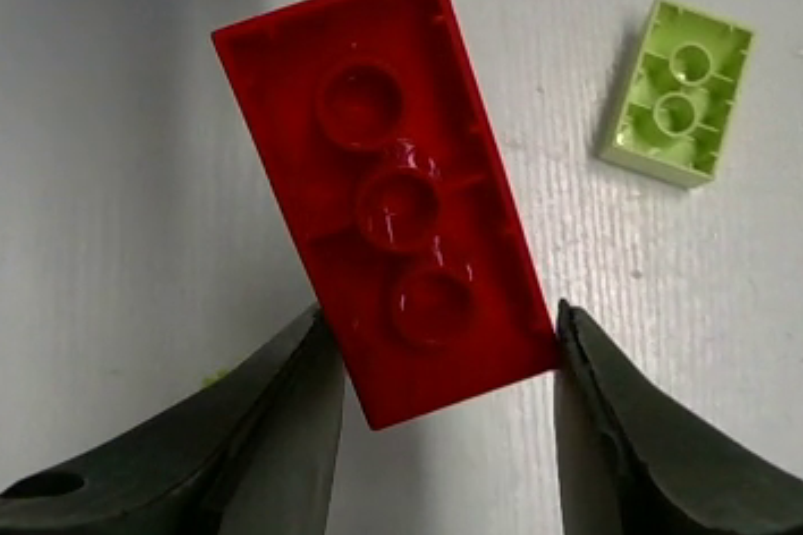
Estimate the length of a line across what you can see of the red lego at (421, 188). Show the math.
Actual size ~ 3.1 cm
Edges: (290, 232), (499, 163)
Size in pixels = sqrt((499 - 290)**2 + (232 - 163)**2) = 220 px
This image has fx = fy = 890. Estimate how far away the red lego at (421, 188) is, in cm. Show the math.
Depth = focal length * actual size / size in pixels = 890 * 3.1 / 220 = 12.5 cm
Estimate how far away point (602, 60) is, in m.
0.280
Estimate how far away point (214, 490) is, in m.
0.078
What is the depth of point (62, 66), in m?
0.269
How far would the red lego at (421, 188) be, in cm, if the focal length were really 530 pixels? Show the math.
Depth = focal length * actual size / size in pixels = 530 * 3.1 / 220 = 7.5 cm
